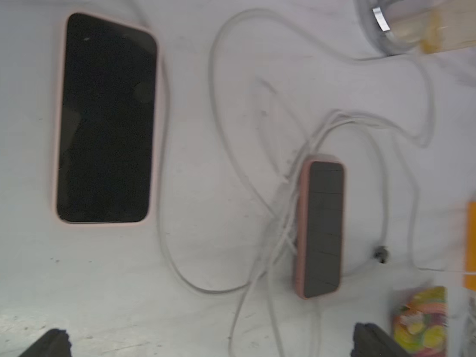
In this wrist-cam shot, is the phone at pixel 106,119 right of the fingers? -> No
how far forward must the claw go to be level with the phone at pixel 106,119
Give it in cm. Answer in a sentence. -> I'd say 15.4 cm.
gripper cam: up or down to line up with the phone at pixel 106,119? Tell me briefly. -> Looks like up.
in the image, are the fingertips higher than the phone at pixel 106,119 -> No.
